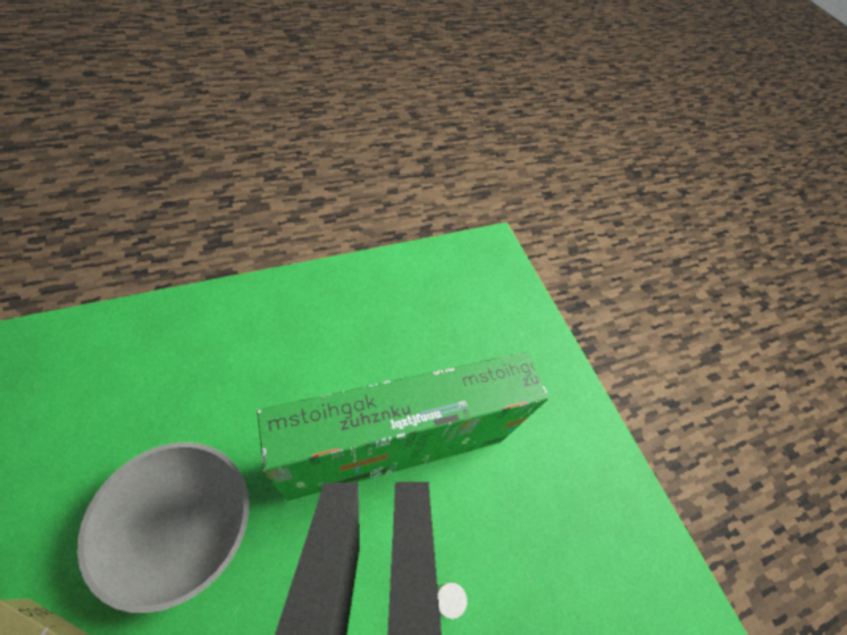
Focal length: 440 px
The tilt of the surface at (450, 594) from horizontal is 0°.
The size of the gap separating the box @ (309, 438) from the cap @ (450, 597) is 75 millimetres.
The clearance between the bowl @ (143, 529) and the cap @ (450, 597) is 122 millimetres.
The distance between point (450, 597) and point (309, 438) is 136 millimetres.
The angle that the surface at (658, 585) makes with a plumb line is 90°.
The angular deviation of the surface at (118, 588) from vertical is 32°.
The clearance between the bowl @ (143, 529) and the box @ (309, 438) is 20 millimetres.
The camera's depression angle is 58°.
